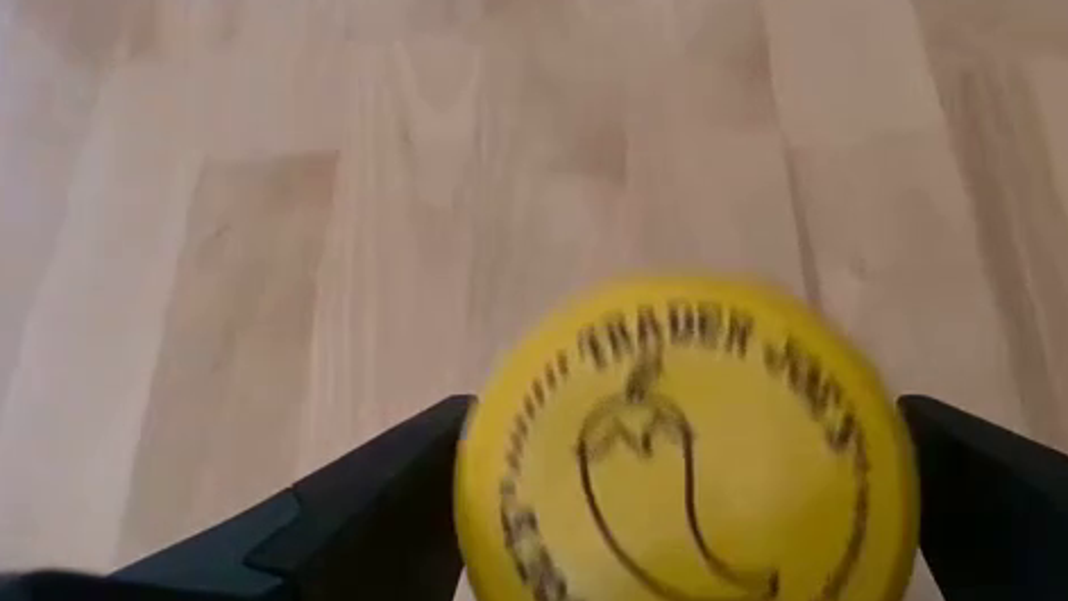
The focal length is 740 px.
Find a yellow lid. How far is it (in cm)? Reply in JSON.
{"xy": [690, 500], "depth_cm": 7.1}
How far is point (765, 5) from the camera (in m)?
0.24
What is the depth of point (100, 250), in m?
0.23
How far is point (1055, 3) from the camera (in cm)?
22.5
